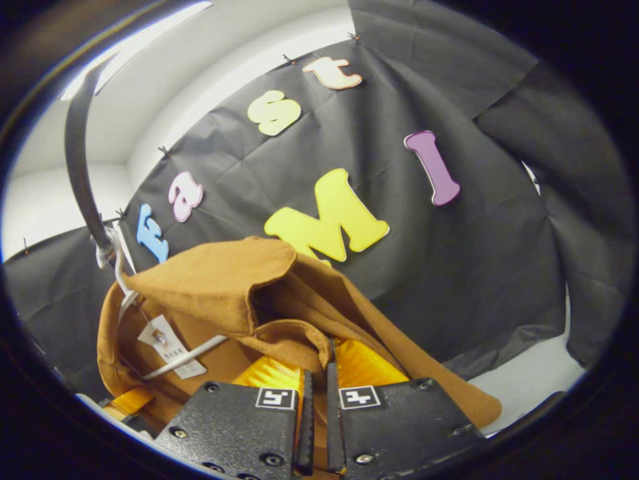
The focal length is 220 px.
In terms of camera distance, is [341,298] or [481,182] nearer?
[341,298]

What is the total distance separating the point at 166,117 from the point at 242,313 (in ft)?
7.019

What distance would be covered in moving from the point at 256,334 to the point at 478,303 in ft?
2.881

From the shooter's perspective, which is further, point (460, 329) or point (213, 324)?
point (460, 329)

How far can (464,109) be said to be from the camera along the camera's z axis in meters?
0.530

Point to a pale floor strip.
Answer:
(529, 380)

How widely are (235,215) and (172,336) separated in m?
0.646

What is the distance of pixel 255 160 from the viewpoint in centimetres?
71.9

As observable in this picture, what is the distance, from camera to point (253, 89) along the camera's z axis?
0.695 m

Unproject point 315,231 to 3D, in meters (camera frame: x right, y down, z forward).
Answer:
(-0.012, -0.033, 0.693)

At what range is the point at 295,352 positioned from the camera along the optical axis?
103 millimetres

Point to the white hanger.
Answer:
[186, 357]

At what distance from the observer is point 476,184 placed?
1.932 ft

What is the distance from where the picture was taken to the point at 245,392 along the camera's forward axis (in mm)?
61

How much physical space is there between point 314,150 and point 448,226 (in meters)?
0.548

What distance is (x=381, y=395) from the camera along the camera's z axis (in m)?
0.060

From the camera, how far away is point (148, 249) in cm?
78.7

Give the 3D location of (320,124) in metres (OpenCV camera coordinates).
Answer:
(0.004, -0.479, 0.677)
